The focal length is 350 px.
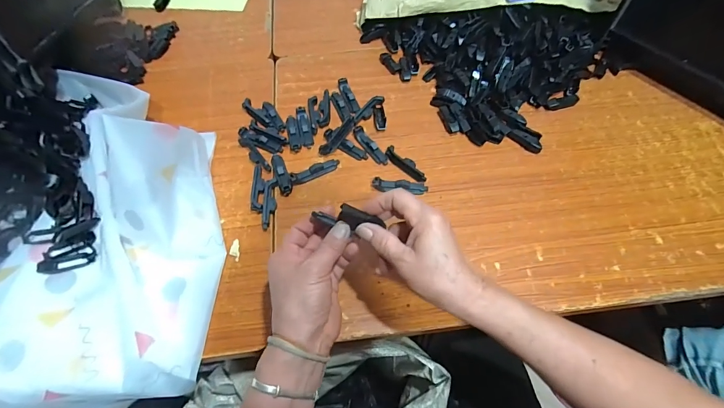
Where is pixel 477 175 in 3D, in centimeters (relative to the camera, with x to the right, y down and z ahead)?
(16.7, -4.1, 50.3)

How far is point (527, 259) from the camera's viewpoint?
1.444 feet

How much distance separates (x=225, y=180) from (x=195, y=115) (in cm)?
14.7

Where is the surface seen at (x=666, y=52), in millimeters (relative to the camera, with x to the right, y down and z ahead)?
(476, -237, 545)

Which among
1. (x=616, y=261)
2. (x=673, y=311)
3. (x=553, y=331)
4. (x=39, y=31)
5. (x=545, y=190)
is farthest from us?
(x=673, y=311)

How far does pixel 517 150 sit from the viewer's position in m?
0.526

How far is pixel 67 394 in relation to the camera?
14.84 inches

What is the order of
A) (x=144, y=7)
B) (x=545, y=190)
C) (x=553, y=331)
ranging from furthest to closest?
1. (x=144, y=7)
2. (x=545, y=190)
3. (x=553, y=331)

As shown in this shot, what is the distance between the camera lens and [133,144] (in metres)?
0.376

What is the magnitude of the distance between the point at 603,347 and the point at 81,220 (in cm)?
60.4

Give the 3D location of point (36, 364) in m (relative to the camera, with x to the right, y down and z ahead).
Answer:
(-0.355, 0.175, 0.380)

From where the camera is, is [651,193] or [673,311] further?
[673,311]

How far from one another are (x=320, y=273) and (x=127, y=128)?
264 millimetres

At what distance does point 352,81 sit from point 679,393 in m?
0.557

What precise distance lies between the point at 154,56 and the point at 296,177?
0.396 metres

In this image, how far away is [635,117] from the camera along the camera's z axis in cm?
55.2

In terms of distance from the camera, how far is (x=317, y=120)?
54.3 cm

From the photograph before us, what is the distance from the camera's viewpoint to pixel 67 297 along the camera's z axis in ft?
1.384

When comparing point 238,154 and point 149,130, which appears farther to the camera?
point 238,154

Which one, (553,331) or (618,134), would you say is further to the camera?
(618,134)

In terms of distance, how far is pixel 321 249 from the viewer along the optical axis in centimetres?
33.2

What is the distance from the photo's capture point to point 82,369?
14.94 inches

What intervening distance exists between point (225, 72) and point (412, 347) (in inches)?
21.73
